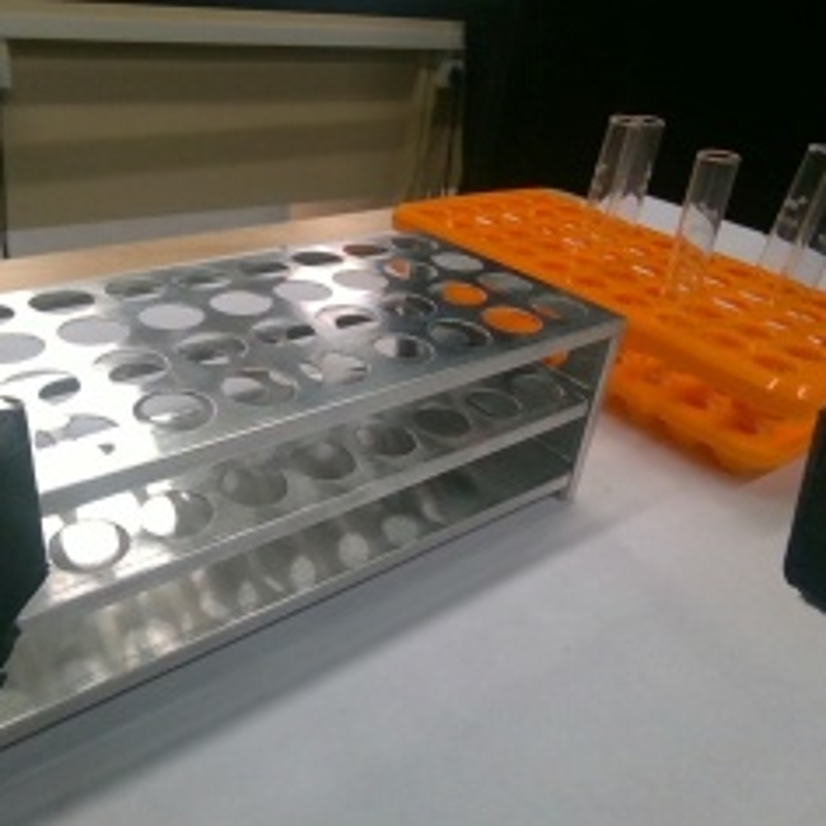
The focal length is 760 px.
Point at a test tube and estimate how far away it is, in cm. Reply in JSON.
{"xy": [635, 131], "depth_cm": 33.8}
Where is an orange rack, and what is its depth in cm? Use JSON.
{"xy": [750, 348], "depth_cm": 30.2}
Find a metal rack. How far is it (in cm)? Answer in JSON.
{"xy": [302, 407], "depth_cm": 18.3}
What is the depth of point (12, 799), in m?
0.169
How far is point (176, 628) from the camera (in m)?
0.196
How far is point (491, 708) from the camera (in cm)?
20.2
